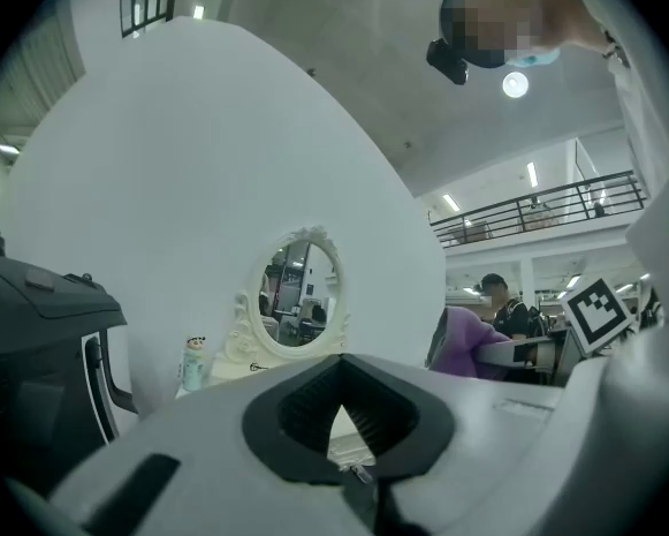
> Find the distance between point [461, 341] and the camera.
(A) 37.3 cm
(B) 81.8 cm
(C) 17.0 cm
(D) 179.4 cm
C
> Estimate the distance between the camera and point [473, 170].
(A) 151.4 cm
(B) 698.3 cm
(C) 325.1 cm
(D) 1499.9 cm
C
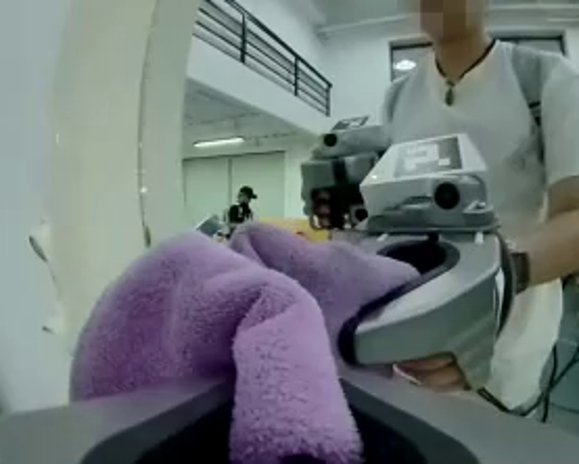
> Find the distance between point [408, 34] and the camera.
(A) 928.2 cm
(B) 1675.9 cm
(C) 3025.8 cm
(D) 514.1 cm
D
> Estimate the distance between the camera and point [500, 88].
(A) 138.5 cm
(B) 24.7 cm
(C) 77.9 cm
(D) 43.9 cm
D
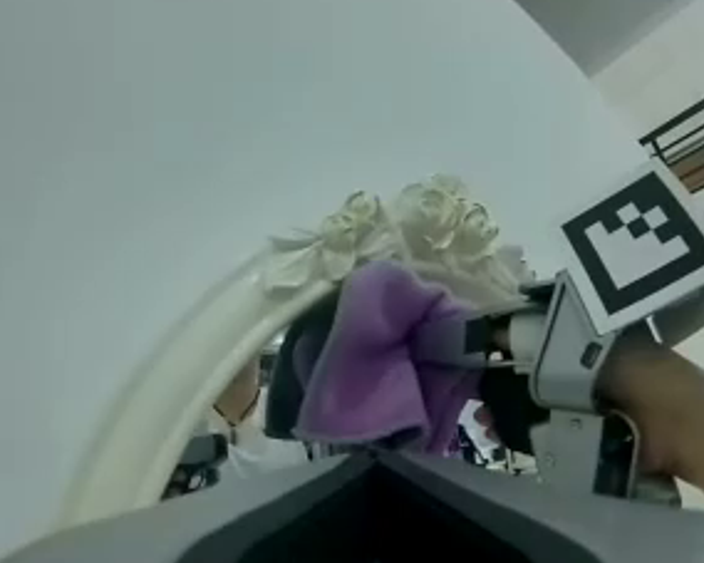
> Find the distance between point [127, 343] and the camera.
(A) 17.9 cm
(B) 12.2 cm
A
> Estimate the distance between the camera and point [162, 489].
(A) 23.4 cm
(B) 16.4 cm
B
